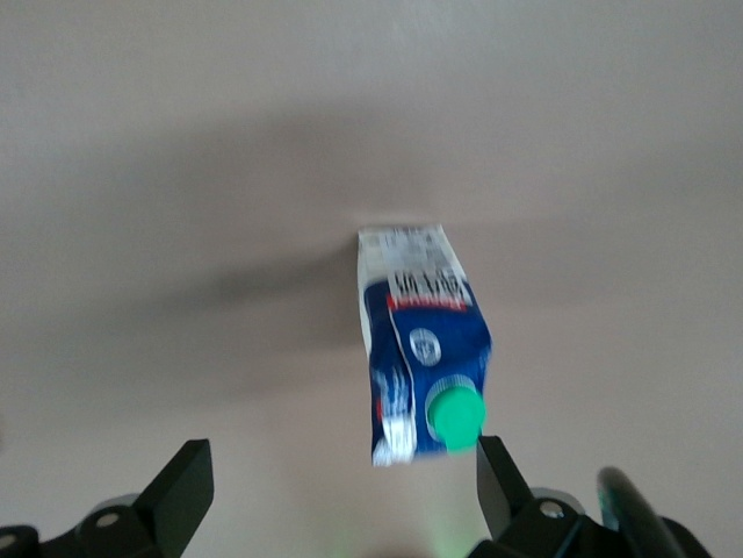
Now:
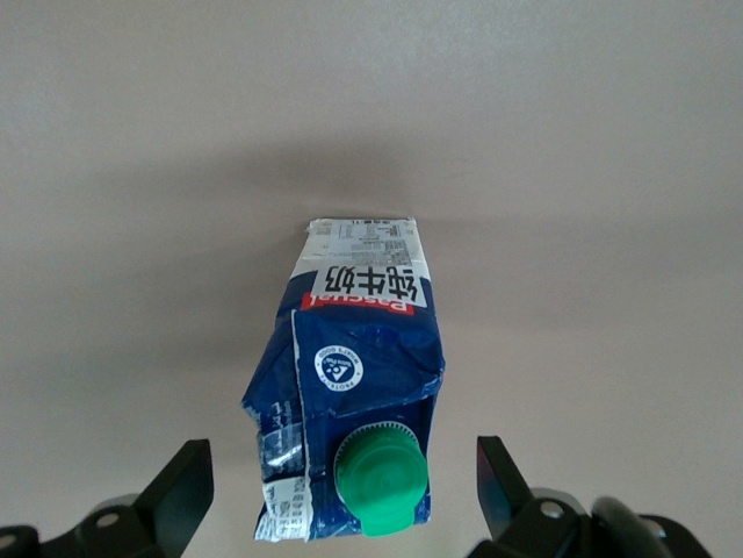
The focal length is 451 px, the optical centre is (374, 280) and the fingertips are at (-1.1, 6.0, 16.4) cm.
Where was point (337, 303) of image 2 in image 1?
[415, 306]
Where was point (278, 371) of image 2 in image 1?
[388, 352]
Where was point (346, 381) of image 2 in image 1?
[431, 357]
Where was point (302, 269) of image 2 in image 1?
[374, 277]
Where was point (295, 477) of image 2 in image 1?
[404, 419]
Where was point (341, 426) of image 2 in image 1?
[432, 385]
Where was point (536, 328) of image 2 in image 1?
[542, 305]
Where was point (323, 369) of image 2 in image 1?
[416, 349]
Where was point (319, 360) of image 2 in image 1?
[413, 344]
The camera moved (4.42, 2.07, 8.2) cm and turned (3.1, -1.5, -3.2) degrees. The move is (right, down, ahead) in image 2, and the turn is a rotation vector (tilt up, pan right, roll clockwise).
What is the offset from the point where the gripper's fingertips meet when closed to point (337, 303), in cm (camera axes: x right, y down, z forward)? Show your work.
In image 1: (415, 306)
Lens distortion: small
Without the rotation = (415, 306) rotated by (-3.1, 1.5, 3.2) degrees = (425, 333)
Disparity in x = 425 − 337 = 88 px
Pixels from centre = 425 − 374 = 51 px
Depth = (focal length × move right − pixels from centre × move ahead) ÷ disparity = (451 × 4.42 − 51 × 8.2) ÷ 88 = (1993.42 − 418.2) ÷ 88 = 1575.22 ÷ 88 = 17.9 cm
Right of the camera = (x − centre x) × depth ÷ focal length = (337 − 374) × 17.9 ÷ 451 = -1.5 cm
Down from the camera = (y − centre y) × depth ÷ focal length = (303 − 280) × 17.9 ÷ 451 = 0.9 cm
Offset = (right, down, depth) − fingertips = (-1.5, 0.9, 17.9) − (-1.1, 6.0, 16.4) = (-0.4, -5.1, 1.5) cm
Is that point where the fingertips would close? no
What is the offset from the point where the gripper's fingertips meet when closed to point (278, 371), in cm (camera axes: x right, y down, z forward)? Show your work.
In image 1: (388, 352)
Lens distortion: small
Without the rotation = (388, 352) rotated by (-3.1, 1.5, 3.2) degrees = (395, 378)
Disparity in x = 395 − 278 = 117 px
Pixels from centre = 395 − 374 = 21 px
Depth = (focal length × move right − pixels from centre × move ahead) ÷ disparity = (451 × 4.42 − 21 × 8.2) ÷ 117 = (1993.42 − 172.2) ÷ 117 = 1821.22 ÷ 117 = 15.6 cm
Right of the camera = (x − centre x) × depth ÷ focal length = (278 − 374) × 15.6 ÷ 451 = -3.3 cm
Down from the camera = (y − centre y) × depth ÷ focal length = (371 − 280) × 15.6 ÷ 451 = 3.1 cm
Offset = (right, down, depth) − fingertips = (-3.3, 3.1, 15.6) − (-1.1, 6.0, 16.4) = (-2.2, -2.9, -0.8) cm
Is that point where the fingertips would close? no
